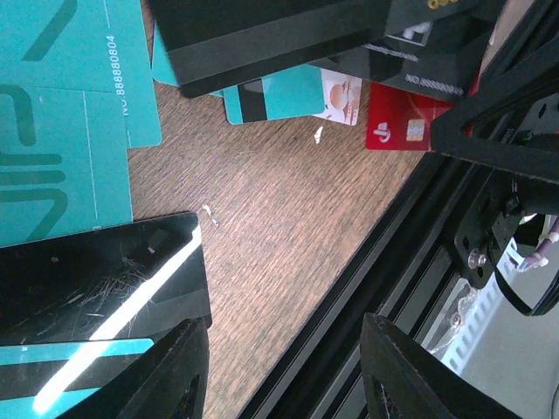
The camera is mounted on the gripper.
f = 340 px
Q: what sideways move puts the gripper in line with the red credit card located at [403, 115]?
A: Estimate: 6.4 centimetres right.
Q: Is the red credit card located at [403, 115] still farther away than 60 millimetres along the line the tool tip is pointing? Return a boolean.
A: true
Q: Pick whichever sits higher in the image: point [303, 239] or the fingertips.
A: Point [303, 239] is higher in the image.
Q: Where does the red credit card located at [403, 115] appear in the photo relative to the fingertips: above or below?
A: In the photo, the red credit card located at [403, 115] is above the fingertips.
